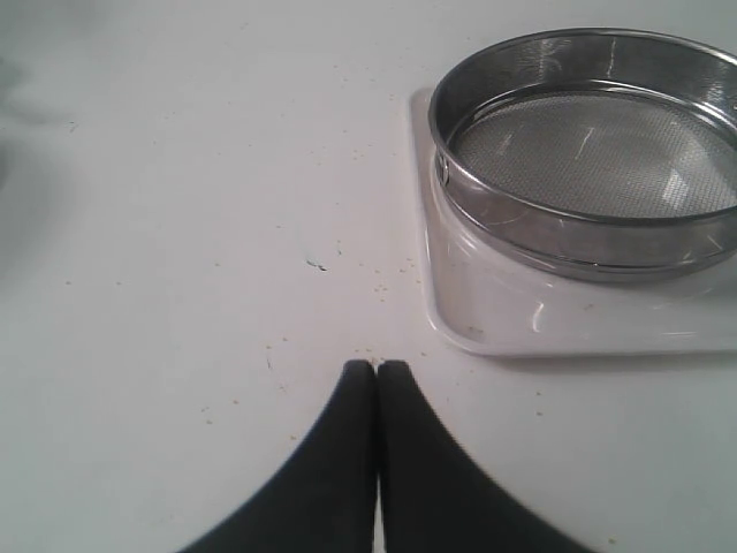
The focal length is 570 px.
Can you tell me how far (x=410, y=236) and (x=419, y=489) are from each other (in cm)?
27.3

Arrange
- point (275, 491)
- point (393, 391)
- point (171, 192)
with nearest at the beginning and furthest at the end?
point (275, 491) < point (393, 391) < point (171, 192)

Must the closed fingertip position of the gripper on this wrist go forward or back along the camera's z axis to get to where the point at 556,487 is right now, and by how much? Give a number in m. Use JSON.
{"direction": "forward", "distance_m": 0.111}

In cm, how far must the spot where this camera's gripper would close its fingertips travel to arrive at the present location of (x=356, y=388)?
2.1

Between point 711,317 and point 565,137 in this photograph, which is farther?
point 565,137

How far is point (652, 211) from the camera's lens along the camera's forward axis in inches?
13.44

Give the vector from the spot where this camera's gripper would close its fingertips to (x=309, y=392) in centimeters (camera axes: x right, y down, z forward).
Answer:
(-2.9, 3.4, 14.6)

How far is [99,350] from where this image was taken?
11.36 inches

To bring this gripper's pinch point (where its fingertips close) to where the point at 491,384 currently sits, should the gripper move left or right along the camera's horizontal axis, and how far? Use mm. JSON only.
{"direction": "right", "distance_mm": 57}

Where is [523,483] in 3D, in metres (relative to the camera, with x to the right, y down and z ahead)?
(0.064, 0.094, 0.232)

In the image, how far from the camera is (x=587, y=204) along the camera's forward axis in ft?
1.150

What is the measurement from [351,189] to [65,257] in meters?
0.179

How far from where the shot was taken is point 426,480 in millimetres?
74

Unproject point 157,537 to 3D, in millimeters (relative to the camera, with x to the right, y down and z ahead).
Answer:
(-81, 111, 222)

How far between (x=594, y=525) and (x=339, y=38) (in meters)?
0.461

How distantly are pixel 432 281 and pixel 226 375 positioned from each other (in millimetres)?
118

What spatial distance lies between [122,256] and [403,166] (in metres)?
0.189

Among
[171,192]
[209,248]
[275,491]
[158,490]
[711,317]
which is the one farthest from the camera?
[171,192]

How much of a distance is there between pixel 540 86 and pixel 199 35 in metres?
0.335

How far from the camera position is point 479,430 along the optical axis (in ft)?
0.818

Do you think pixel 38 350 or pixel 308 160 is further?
pixel 308 160

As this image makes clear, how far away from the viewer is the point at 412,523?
6.4cm

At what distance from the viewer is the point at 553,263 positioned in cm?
30.2

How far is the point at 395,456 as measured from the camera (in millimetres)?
81

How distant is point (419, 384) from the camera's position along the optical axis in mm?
267

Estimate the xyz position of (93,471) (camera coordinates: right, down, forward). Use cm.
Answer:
(-11.5, 9.3, 24.2)

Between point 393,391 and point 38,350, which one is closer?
point 393,391
